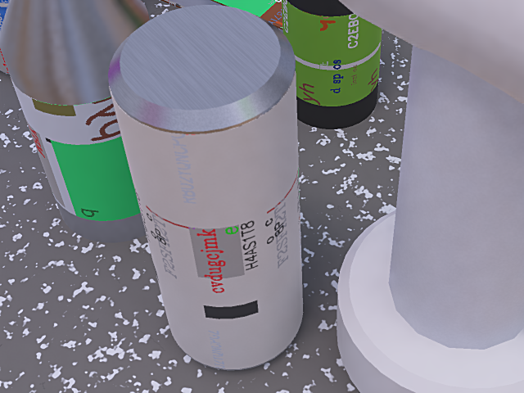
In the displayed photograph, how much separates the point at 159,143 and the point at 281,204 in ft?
0.160

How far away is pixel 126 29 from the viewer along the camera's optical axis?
30.2 cm

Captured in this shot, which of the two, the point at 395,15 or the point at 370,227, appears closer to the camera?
the point at 395,15

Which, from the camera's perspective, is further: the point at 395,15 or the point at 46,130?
the point at 46,130

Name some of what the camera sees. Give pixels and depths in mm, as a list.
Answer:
- can (216, 177): 239 mm

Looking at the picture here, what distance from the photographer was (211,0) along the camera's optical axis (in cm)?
45.2

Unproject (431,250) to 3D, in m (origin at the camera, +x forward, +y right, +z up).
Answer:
(0.255, 0.051, -0.016)

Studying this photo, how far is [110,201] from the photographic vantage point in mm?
348

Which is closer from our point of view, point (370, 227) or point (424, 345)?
point (424, 345)

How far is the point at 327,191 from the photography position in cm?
38.1

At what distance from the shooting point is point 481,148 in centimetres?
21.6

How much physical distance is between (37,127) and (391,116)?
17.0 centimetres

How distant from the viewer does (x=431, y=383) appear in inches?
10.99

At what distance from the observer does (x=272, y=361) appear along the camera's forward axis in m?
0.327

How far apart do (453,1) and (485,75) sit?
2.0 cm

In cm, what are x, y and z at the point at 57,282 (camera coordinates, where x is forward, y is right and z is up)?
(35.6, -8.5, -3.6)

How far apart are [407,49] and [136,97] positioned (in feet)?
0.794

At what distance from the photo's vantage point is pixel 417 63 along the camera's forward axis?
22.1 cm
